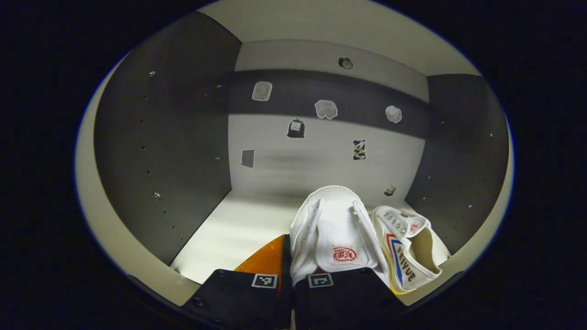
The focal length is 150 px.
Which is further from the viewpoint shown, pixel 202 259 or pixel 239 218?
pixel 239 218

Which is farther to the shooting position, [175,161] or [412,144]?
[412,144]

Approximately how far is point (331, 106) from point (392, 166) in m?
0.234

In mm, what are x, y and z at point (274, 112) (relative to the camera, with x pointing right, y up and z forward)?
(-39, 134, 288)

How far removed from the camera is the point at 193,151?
204mm

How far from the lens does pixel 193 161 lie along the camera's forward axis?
0.208 meters

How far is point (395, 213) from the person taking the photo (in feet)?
0.649

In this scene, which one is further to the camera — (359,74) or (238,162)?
(238,162)

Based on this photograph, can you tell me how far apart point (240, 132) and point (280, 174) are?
0.488ft

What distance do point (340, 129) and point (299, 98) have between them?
4.49 inches

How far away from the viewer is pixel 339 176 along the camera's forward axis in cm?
34.5

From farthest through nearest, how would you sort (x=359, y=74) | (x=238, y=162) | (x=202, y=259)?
(x=238, y=162), (x=359, y=74), (x=202, y=259)

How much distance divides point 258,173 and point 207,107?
0.213 metres

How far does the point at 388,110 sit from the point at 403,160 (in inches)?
6.08

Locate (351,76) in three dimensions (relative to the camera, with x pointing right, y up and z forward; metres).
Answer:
(0.126, 0.224, 0.242)

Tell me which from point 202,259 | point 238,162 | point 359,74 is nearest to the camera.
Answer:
point 202,259

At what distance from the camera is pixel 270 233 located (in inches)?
9.68

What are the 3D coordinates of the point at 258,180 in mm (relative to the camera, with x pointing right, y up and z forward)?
(-88, -37, 369)

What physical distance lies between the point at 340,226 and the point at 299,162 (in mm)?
223

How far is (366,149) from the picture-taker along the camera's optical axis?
0.307m

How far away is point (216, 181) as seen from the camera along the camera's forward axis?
0.963 ft

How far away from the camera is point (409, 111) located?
9.76 inches

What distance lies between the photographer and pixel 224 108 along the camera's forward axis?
0.274m
